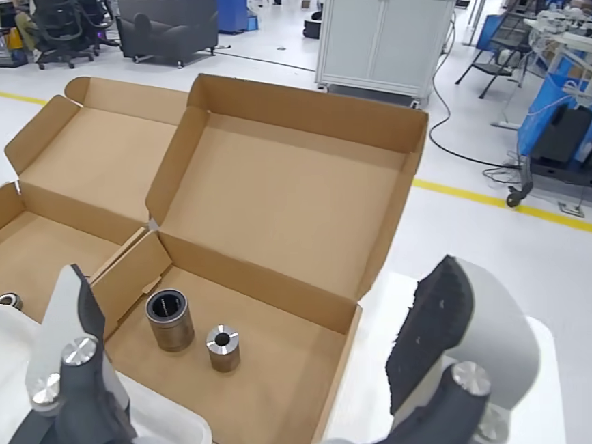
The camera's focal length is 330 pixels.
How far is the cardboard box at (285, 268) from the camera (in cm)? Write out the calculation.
Physical size ≈ 30.3 cm
Edges: (158, 223), (361, 296)
Size in the image = √((361 - 158)² + (296 - 223)²) = 216 px
Distance from the camera = focal length · physical size / size in the image = 330 · 30.3 / 216 = 46.3 cm
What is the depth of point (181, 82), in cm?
306.5
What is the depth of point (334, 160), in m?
0.437
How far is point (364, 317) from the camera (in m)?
0.461
